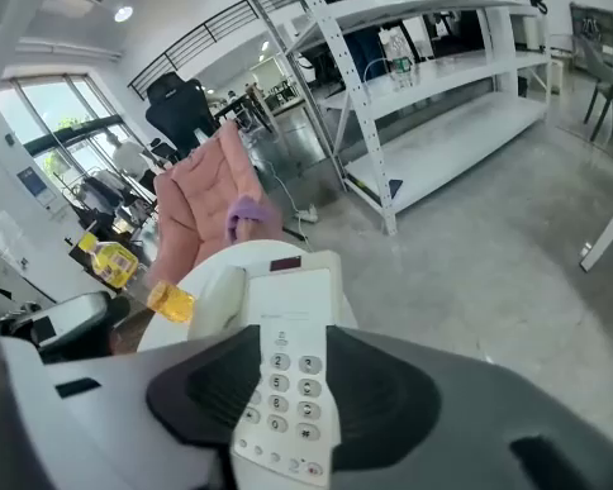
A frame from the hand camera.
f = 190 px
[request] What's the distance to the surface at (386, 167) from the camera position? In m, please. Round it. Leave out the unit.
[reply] 1.09
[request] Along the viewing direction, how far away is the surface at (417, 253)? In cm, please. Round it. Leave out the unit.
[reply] 90
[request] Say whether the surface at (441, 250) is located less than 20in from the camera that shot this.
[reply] no
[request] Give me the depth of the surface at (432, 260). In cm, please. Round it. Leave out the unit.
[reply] 84
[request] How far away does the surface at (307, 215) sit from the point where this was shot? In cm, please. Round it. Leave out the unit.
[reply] 137
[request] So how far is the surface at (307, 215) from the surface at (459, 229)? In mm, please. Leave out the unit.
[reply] 954
